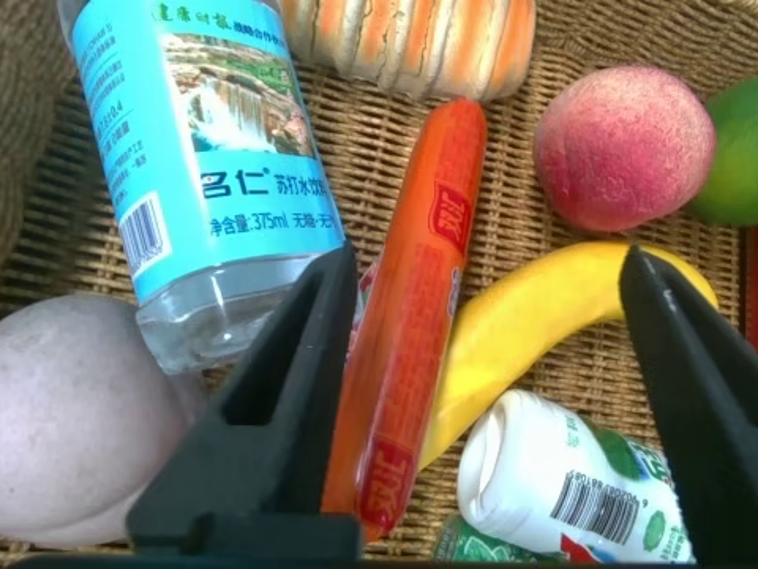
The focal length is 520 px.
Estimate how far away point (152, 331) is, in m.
0.14
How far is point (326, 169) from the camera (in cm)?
21.7
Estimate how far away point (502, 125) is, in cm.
24.9
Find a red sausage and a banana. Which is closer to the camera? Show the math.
Red sausage: pixel (420, 316), depth ~ 15.9 cm
Banana: pixel (562, 323), depth ~ 19.5 cm
Depths: 15.9 < 19.5
Closer to the camera: red sausage
